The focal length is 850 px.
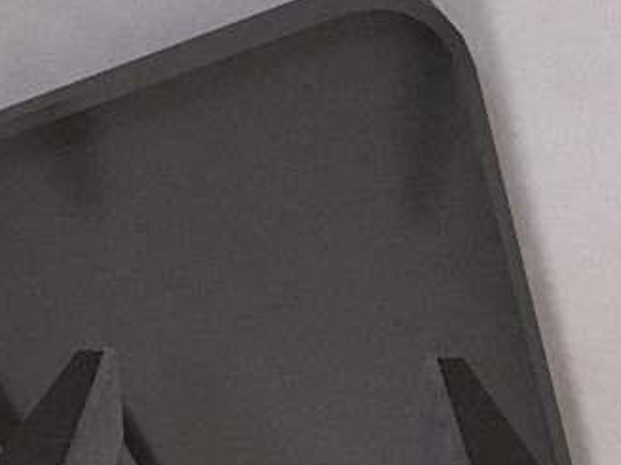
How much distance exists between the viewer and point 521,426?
0.463ft

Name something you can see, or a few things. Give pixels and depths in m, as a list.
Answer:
- tray [245, 334]: 0.133 m

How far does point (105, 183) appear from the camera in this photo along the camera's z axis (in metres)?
0.12

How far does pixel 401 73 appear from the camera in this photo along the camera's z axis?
0.12 metres

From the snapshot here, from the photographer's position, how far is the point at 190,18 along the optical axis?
0.380 feet

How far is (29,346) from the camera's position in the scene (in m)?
0.13

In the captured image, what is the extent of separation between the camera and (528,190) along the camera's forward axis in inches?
5.02

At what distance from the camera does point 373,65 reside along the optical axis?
11.6 cm
